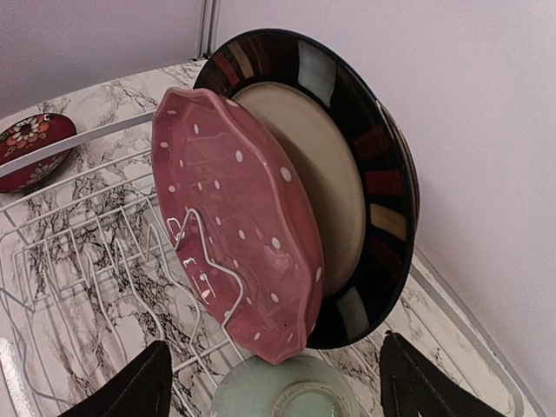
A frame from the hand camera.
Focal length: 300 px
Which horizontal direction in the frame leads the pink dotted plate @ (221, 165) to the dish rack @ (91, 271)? left
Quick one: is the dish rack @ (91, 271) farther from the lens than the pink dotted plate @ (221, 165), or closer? farther
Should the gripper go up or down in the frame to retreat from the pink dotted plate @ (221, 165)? down
